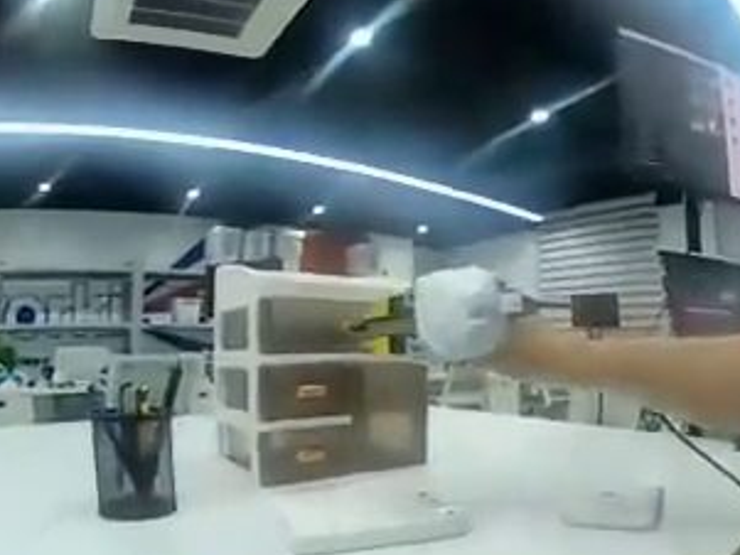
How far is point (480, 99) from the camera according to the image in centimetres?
364.8

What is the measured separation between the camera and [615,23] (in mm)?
2560

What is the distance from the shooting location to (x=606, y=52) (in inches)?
113.42

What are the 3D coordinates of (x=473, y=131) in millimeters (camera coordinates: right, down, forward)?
(833, -1237, 4134)

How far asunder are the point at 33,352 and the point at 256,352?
501.4 centimetres

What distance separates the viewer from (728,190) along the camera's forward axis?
0.949 meters

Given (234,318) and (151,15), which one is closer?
(234,318)

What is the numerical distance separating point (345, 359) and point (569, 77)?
3376 mm

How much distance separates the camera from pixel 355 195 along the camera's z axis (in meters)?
5.647

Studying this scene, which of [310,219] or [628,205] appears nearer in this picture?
[628,205]

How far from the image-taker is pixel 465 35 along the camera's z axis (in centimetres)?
289.8

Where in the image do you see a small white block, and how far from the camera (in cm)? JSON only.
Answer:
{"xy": [613, 504], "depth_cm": 40.2}

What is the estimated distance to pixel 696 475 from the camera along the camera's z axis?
0.512m

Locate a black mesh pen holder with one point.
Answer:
(133, 460)

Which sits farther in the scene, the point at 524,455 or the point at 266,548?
the point at 524,455

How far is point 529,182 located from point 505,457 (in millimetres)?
4825

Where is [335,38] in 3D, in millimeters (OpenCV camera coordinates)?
(-211, -1479, 2926)

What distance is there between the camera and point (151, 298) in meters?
5.046

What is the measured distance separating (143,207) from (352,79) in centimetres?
309.9

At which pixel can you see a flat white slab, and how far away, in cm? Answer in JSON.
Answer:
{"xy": [374, 524], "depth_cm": 36.0}
